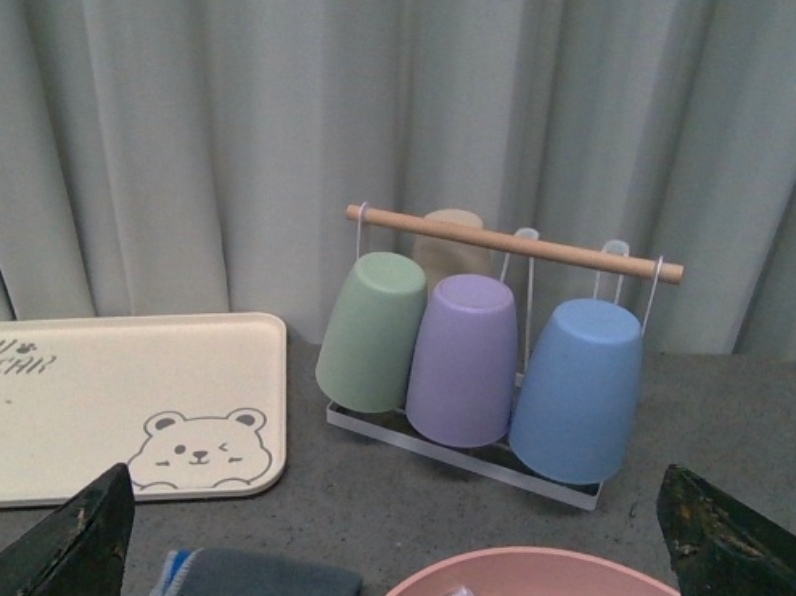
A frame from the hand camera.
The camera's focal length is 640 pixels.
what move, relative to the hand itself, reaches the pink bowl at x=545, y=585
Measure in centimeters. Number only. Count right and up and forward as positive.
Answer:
[10.0, -19.9, 13.9]
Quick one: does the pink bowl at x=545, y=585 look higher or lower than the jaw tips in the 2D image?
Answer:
lower
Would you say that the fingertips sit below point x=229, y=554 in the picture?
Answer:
no
